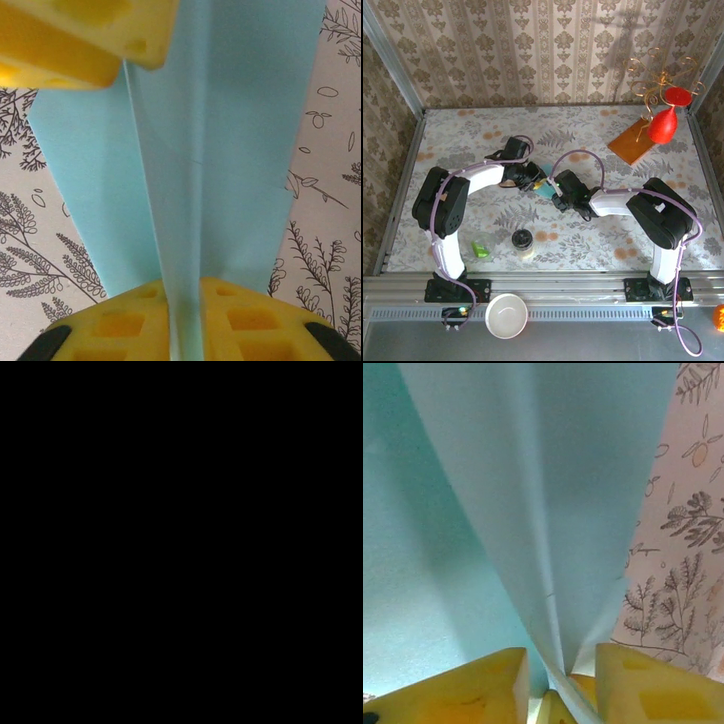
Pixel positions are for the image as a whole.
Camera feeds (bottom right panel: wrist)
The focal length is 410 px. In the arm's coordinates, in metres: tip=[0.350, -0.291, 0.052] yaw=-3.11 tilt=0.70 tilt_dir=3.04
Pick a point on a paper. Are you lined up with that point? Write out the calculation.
Paper: at (478, 451)
Where the gripper would land if lowered vertically: (487, 593)
Gap right in the image ≈ 0.002 m
Gap up in the image ≈ 0.042 m
Image right, in the arm's axes = (cos(yaw), sin(yaw)) = (cos(-3.11), sin(-3.11)) = (-1.000, -0.032)
Image up, in the arm's axes = (-sin(yaw), cos(yaw)) = (0.032, -1.000)
Move = gap right × image right + gap up × image up = 0.002 × (-1.000, -0.032) + 0.042 × (0.032, -1.000) = (-0.001, -0.042) m
New position = tip + move = (0.350, -0.291) + (-0.001, -0.042) = (0.349, -0.333) m
Distance to move = √((-0.001)² + (-0.042)²) = 0.042 m
Lined up (within 0.02 m)? 0.042 ≥ 0.02, so no
